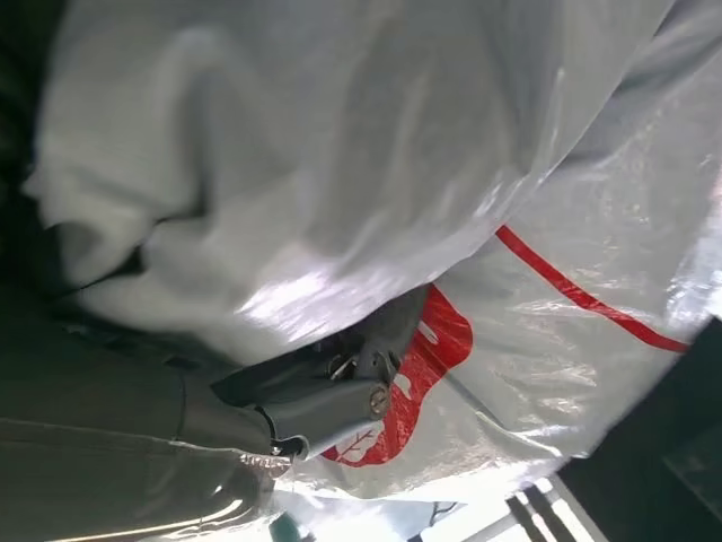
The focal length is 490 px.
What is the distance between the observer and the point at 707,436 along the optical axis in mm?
300

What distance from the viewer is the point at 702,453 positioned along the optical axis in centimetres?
29.7

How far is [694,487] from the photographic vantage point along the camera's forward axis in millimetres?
287

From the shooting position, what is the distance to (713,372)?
1.056 ft

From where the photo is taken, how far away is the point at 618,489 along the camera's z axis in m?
0.30

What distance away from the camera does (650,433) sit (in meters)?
0.31

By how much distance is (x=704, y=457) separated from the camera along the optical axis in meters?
0.29
